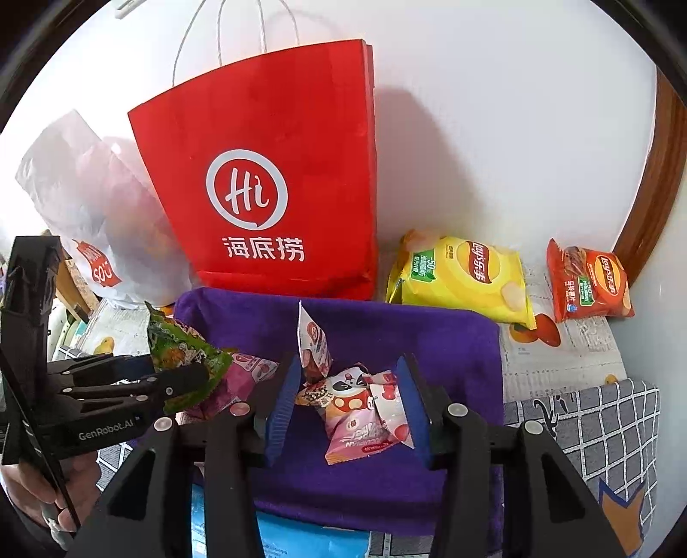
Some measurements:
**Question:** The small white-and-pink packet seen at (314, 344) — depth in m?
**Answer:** 0.175 m

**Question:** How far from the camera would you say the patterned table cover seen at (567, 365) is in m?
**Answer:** 0.229 m

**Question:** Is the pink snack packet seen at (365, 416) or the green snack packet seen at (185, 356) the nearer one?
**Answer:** The green snack packet

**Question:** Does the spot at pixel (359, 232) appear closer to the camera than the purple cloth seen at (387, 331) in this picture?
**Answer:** Yes

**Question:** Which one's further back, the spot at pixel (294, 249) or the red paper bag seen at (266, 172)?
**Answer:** The spot at pixel (294, 249)

